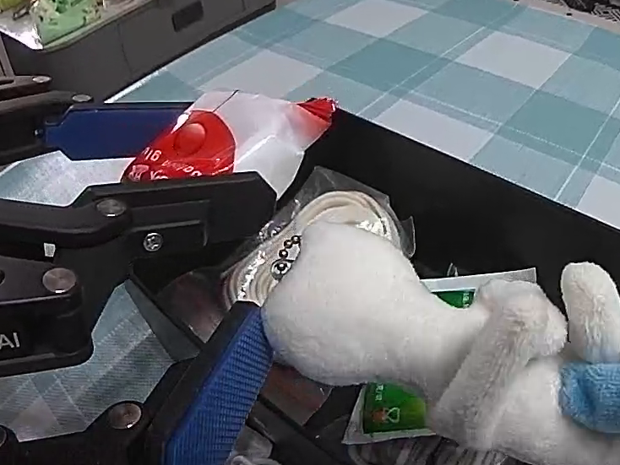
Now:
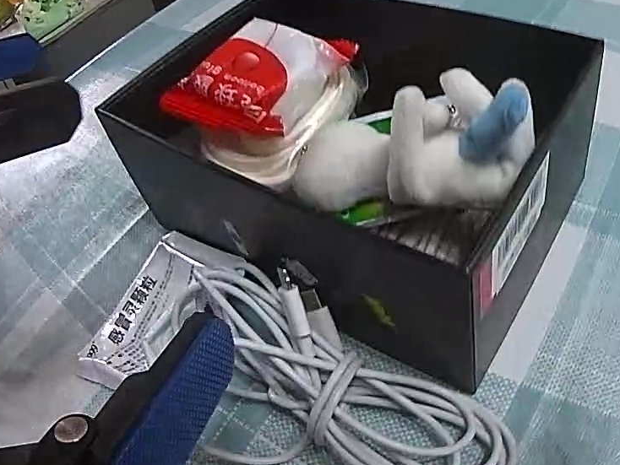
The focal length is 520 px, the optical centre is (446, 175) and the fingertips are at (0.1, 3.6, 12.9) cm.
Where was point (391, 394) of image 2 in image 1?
out of view
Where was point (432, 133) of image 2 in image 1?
[528, 364]
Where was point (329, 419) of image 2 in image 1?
out of view
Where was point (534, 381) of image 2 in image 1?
out of view
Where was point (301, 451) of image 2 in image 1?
out of view
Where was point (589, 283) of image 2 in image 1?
out of view
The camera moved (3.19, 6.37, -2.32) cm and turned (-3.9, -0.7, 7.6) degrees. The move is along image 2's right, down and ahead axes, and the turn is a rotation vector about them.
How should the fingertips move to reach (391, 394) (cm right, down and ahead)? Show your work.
Match in image 1: out of view, so can't triangulate
Depth by eye ≈ 16.9 cm
Right of the camera ≈ -1.9 cm
Down from the camera ≈ 7.6 cm
Offset = (right, down, depth) − fingertips = (-1.9, 7.6, 16.9) − (0.1, 3.6, 12.9) = (-2.0, 4.0, 4.0) cm
Would closing now pinch that exact spot? no
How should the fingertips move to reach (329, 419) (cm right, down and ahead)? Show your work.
Match in image 1: out of view, so can't triangulate
Depth by eye ≈ 15.0 cm
Right of the camera ≈ -3.8 cm
Down from the camera ≈ 7.8 cm
Offset = (right, down, depth) − fingertips = (-3.8, 7.8, 15.0) − (0.1, 3.6, 12.9) = (-3.9, 4.2, 2.1) cm
Would closing now pinch that exact spot? no
